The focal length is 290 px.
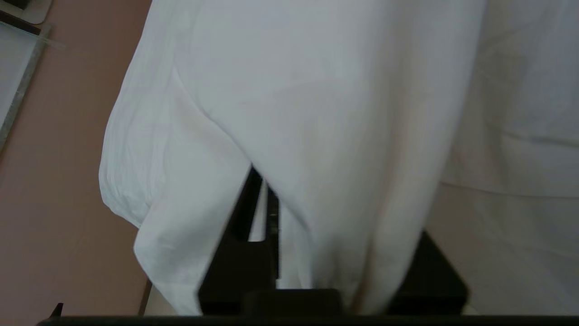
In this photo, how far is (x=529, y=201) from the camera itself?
0.155 metres

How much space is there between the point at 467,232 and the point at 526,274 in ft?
0.111

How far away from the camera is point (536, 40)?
16.0 centimetres

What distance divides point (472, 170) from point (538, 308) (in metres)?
0.079

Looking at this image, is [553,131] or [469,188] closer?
[553,131]

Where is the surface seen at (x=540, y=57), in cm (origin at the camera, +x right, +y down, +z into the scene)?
(13.4, -5.7, 15.7)

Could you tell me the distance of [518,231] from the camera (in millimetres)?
160

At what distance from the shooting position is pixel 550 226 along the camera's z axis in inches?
5.87

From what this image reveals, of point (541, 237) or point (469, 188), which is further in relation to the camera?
point (469, 188)

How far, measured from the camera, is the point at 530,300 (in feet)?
0.522

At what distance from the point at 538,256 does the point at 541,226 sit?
0.053ft

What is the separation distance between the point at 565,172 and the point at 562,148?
0.012 metres

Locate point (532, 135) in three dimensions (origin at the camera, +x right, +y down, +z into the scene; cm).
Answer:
(12.9, -1.5, 15.5)

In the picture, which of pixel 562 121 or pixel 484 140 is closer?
pixel 562 121

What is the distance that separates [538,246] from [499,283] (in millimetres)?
31

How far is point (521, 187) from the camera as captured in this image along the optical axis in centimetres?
15.8

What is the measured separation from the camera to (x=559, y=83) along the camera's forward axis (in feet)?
0.485

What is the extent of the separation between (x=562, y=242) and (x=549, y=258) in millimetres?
11

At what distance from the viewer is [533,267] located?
0.156 m

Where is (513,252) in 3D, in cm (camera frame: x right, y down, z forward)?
(12.4, 4.9, 16.2)

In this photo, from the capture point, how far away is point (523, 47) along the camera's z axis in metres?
0.166
